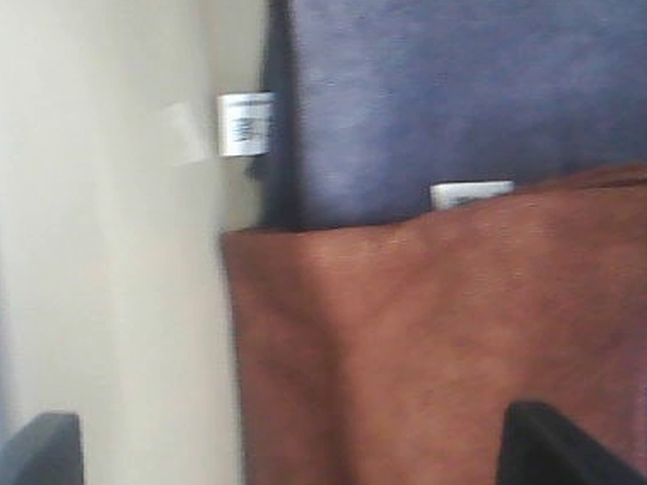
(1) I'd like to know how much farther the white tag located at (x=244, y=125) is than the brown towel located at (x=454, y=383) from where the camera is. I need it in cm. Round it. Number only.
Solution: 5
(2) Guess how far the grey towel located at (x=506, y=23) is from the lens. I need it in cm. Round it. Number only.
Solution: 34
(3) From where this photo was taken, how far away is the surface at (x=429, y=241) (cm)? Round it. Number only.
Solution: 32
